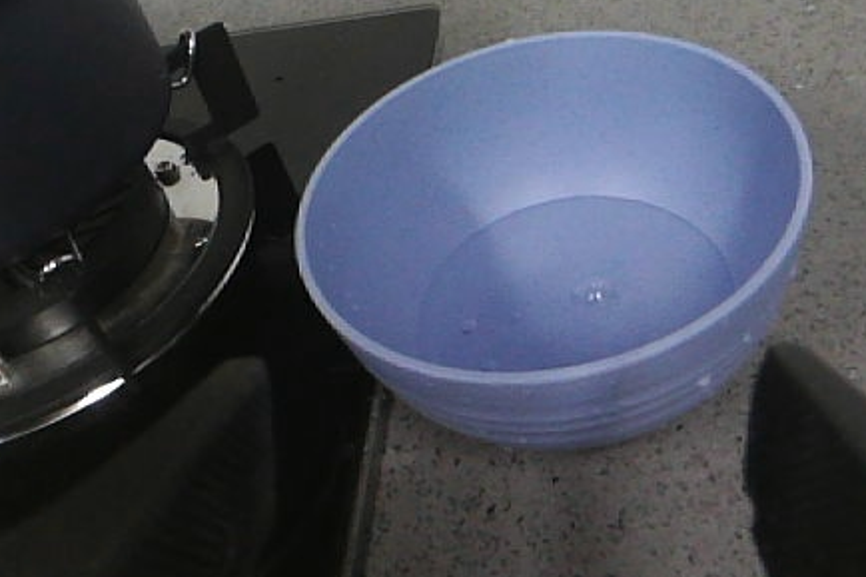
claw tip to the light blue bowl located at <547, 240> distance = 9.2 inches
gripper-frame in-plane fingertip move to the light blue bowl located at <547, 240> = right 0.5 inches, down 3.2 inches
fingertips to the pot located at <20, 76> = 8.9 inches
